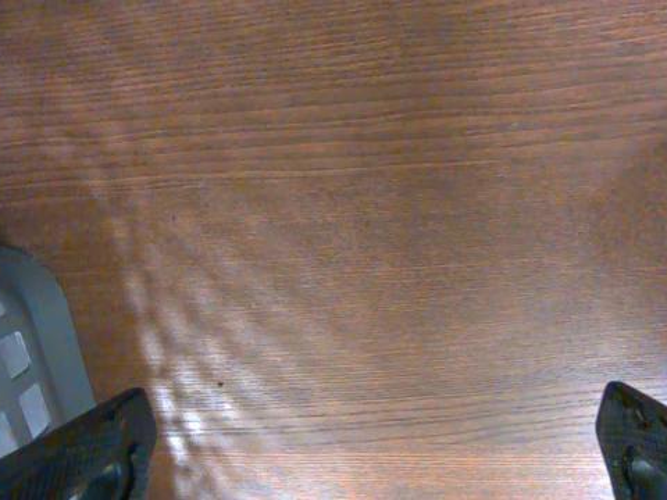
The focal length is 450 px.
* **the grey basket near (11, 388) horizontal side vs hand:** left
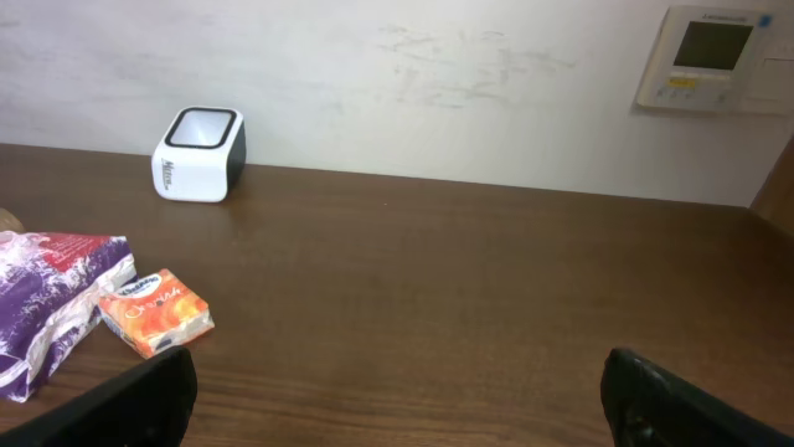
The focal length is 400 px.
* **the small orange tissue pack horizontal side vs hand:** left
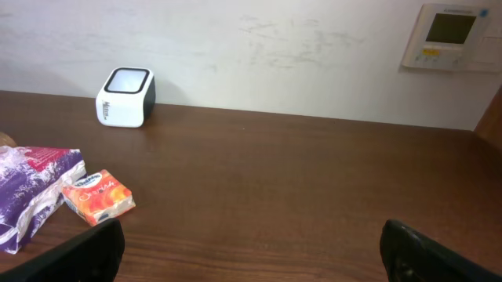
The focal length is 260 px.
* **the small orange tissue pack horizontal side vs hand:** left
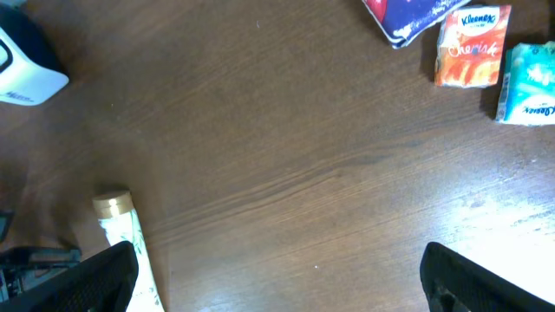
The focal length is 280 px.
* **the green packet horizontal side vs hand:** right
